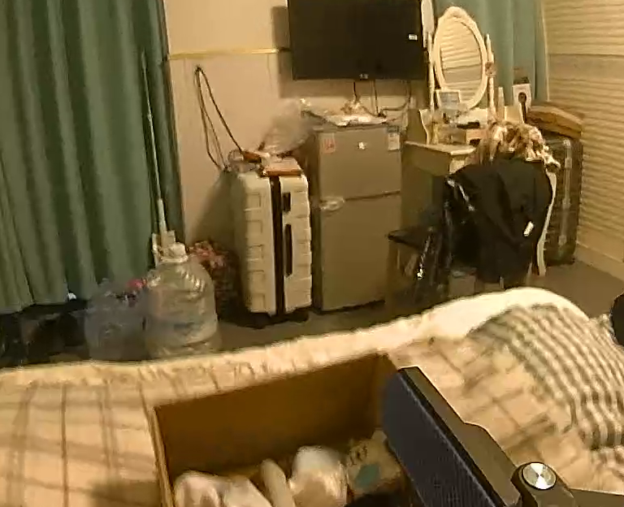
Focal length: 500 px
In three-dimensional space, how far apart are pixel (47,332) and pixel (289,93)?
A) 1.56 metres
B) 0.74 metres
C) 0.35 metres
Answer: A
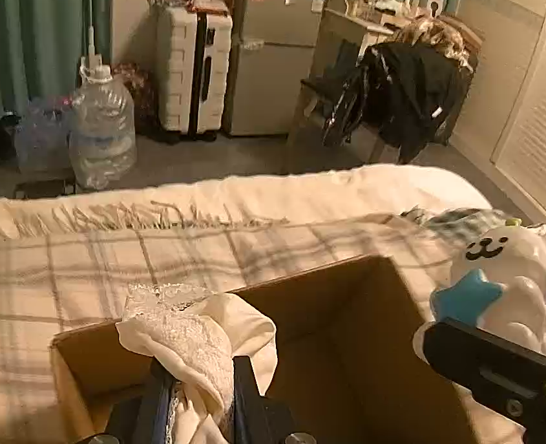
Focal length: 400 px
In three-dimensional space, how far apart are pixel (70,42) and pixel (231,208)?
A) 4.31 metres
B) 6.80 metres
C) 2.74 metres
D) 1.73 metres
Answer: D
